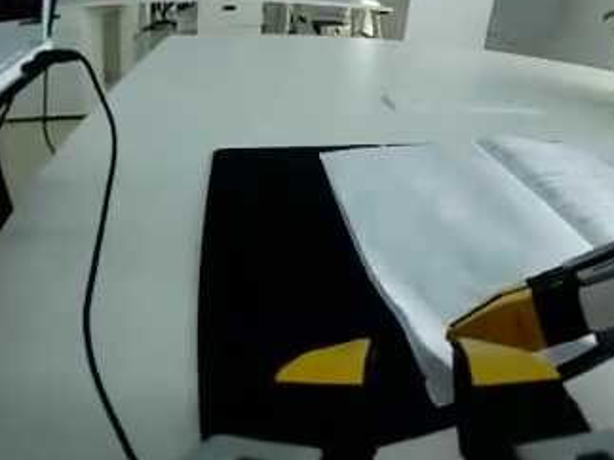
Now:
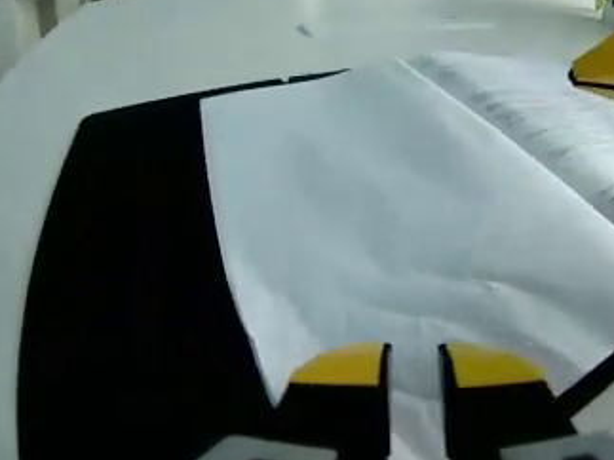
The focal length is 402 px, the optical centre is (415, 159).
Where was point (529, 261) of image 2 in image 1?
hidden
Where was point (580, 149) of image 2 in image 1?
[601, 218]
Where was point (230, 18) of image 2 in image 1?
[321, 79]
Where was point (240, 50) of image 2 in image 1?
[338, 113]
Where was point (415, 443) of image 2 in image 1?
hidden
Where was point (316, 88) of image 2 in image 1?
[410, 155]
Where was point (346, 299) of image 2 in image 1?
[448, 298]
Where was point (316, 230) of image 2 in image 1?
[425, 257]
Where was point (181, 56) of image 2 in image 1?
[288, 110]
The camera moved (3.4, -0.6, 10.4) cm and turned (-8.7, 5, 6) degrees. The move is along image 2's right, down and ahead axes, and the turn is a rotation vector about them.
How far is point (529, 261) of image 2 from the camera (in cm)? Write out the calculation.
Match in image 1: hidden, so can't triangulate
Depth ≈ 17.3 cm
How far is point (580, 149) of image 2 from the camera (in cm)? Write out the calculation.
Match in image 1: (601, 218)
Lens distortion: too large to triangulate
Depth ≈ 25.9 cm
